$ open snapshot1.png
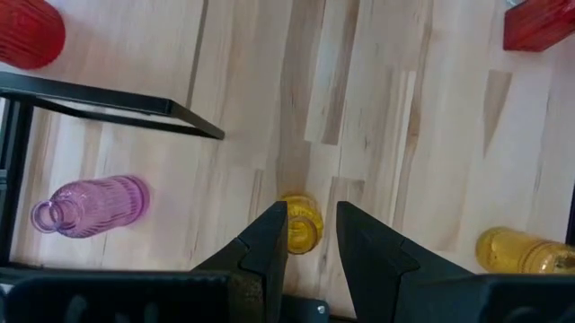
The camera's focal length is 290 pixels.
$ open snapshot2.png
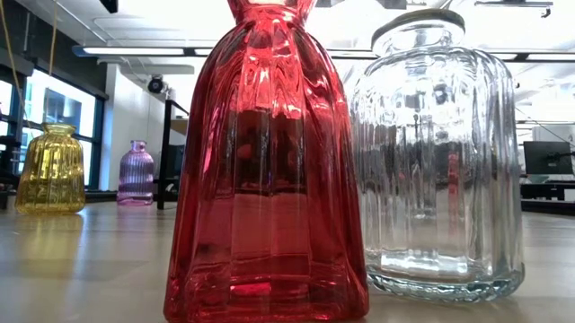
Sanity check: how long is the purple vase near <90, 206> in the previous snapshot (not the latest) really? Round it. 5 in
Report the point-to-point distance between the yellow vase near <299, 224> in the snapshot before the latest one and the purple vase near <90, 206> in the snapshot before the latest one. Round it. 8 in
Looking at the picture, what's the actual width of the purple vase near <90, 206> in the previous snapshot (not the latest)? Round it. 2 in
